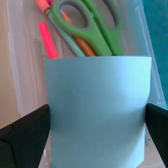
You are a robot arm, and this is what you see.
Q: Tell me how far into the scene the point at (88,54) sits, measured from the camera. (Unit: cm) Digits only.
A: 16.8
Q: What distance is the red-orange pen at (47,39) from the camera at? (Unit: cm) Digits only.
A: 16.9
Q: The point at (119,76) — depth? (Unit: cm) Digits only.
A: 8.1
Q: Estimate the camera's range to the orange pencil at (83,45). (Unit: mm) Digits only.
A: 168
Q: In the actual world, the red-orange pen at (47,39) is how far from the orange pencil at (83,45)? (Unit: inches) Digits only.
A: 1.6
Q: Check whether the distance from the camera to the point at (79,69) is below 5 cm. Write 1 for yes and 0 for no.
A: 0
